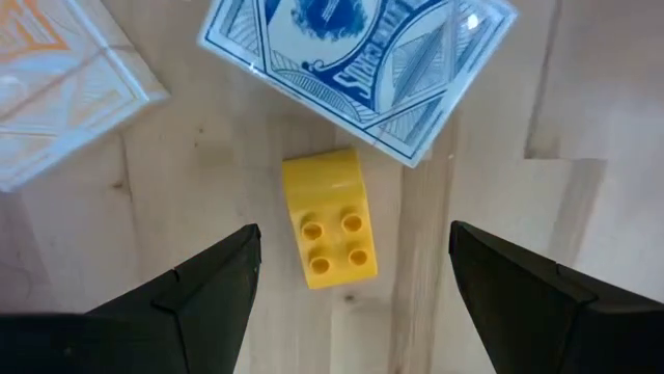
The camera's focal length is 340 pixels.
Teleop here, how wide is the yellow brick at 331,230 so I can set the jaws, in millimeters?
33 mm
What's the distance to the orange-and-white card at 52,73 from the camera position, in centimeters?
12.3 cm
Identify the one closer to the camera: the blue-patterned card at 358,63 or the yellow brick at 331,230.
the blue-patterned card
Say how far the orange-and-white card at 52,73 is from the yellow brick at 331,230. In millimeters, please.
122 mm
